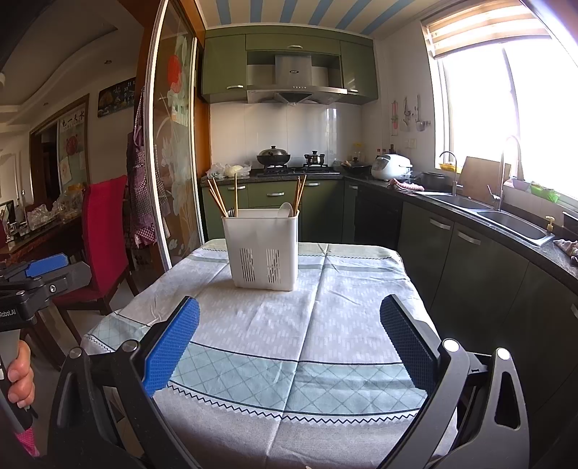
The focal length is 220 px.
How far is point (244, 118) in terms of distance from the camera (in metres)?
2.101

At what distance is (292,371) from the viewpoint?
266 millimetres

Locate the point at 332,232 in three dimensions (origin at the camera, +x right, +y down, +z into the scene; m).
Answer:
(0.442, -0.052, 2.124)

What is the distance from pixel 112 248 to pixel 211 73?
66.86 inches

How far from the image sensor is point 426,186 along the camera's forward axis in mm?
1325

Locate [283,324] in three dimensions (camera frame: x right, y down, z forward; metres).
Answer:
(-0.007, 0.146, 0.359)

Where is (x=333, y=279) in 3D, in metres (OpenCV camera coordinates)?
(0.103, 0.091, 0.483)

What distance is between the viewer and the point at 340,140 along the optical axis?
2.319m

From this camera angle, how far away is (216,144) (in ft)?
7.065

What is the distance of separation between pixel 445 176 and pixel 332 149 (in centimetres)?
137.8

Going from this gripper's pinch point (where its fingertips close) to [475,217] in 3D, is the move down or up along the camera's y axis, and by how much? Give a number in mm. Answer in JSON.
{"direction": "up", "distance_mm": 121}

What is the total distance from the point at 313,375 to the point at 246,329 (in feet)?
0.461

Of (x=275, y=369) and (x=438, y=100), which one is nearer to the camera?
(x=275, y=369)

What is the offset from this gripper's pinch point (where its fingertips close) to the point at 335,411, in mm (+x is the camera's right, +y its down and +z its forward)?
(56, 170, 71)

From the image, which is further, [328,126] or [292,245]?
[328,126]

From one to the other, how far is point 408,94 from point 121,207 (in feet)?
7.833

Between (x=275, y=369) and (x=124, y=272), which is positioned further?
(x=124, y=272)

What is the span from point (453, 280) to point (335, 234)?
1415 millimetres

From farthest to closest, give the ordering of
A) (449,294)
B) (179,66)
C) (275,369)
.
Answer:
(179,66) → (449,294) → (275,369)

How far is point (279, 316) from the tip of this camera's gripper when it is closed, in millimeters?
269

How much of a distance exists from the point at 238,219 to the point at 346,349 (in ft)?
0.946

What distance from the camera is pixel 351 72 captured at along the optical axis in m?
1.704

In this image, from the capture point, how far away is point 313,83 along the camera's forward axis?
2.034 meters

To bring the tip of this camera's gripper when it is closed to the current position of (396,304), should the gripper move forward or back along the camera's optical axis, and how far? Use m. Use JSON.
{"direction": "back", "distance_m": 0.034}

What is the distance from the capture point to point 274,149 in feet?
6.510

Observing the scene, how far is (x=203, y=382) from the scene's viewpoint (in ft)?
0.789

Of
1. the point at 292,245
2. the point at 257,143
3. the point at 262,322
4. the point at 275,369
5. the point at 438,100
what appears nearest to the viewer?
the point at 275,369
